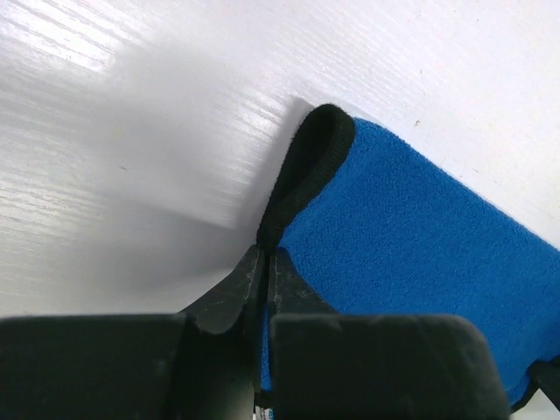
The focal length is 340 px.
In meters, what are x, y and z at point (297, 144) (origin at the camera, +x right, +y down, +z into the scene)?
(0.006, -0.028, 0.137)

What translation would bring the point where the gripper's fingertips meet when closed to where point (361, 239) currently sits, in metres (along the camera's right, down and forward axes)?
(0.043, -0.005, 0.012)

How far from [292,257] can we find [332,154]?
4.7 cm

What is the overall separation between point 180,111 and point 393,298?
0.141m

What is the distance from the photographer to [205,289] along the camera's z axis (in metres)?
0.146

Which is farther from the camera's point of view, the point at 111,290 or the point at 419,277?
the point at 419,277

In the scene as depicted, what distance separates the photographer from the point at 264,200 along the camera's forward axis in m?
0.143

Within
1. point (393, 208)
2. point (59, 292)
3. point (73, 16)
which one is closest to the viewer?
point (73, 16)

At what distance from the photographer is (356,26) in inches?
5.29

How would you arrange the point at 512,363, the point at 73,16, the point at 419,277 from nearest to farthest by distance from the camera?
1. the point at 73,16
2. the point at 419,277
3. the point at 512,363

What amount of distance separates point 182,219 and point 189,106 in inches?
1.66

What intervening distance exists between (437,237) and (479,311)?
0.250 feet

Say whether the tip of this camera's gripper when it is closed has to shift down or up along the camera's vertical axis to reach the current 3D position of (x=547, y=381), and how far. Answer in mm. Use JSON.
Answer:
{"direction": "down", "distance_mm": 111}

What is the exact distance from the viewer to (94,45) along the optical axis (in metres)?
0.105

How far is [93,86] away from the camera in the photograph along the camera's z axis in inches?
4.27

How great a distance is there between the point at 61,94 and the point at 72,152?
18 millimetres

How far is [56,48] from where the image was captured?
102 mm

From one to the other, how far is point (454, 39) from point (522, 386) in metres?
0.272

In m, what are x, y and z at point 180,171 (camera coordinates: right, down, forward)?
(-0.038, -0.016, 0.127)

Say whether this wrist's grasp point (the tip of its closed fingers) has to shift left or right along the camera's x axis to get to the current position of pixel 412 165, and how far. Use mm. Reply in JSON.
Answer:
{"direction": "right", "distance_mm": 66}

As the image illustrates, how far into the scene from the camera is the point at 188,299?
0.474ft

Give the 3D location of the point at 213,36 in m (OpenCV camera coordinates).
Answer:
(-0.024, -0.061, 0.117)

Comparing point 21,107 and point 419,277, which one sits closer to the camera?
point 21,107

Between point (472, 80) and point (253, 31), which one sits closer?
point (253, 31)

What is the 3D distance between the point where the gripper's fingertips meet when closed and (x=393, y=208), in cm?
6.3

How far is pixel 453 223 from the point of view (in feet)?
0.594

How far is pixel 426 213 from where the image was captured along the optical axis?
0.171m
